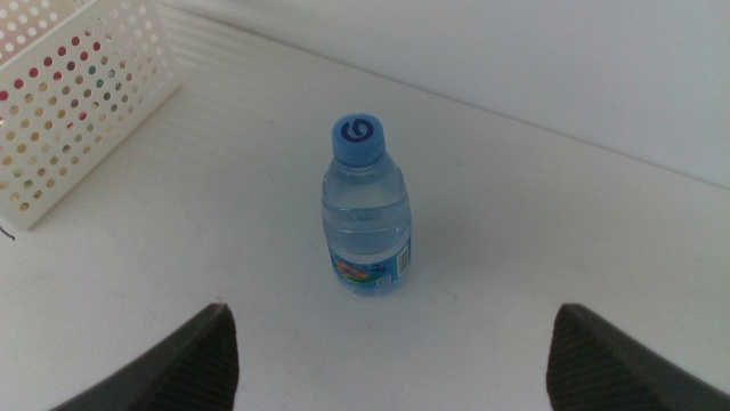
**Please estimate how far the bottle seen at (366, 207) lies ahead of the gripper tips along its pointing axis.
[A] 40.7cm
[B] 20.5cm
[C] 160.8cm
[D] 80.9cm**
B

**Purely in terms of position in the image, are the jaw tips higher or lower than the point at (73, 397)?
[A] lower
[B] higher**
B

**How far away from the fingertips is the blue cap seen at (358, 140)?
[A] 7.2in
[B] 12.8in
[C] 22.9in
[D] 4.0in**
A

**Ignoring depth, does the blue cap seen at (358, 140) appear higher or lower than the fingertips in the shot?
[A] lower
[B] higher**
B

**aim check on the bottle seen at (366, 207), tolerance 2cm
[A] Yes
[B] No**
B

